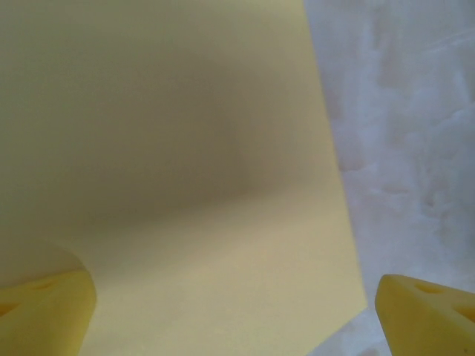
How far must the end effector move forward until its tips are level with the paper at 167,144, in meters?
0.028 m

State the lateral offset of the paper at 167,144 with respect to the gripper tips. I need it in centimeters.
2.4 cm left

